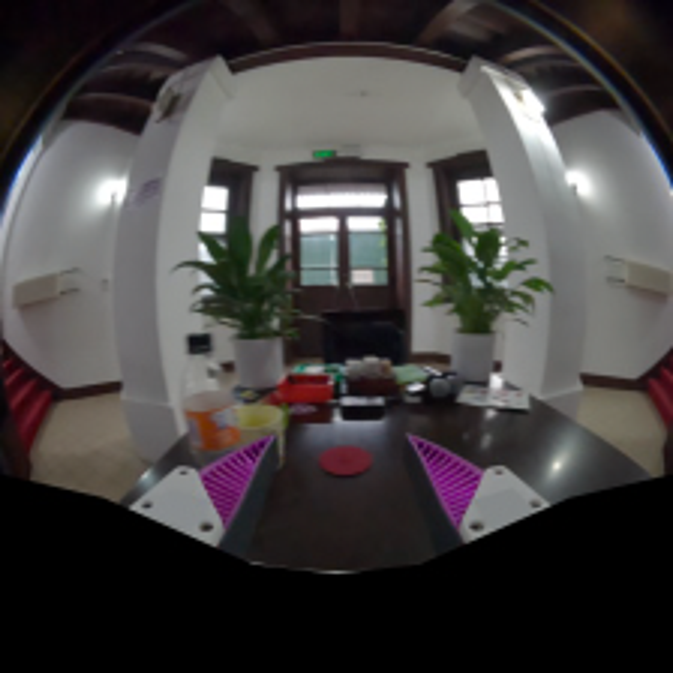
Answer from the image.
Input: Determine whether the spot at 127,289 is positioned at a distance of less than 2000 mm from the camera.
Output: yes
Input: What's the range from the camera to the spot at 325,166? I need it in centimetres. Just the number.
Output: 324.2
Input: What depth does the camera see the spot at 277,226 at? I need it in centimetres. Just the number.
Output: 72.6
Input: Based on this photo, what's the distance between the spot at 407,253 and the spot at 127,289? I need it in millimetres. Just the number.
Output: 3251
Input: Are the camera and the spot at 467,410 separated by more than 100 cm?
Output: no
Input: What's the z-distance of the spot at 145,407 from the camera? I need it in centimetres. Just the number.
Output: 117.9
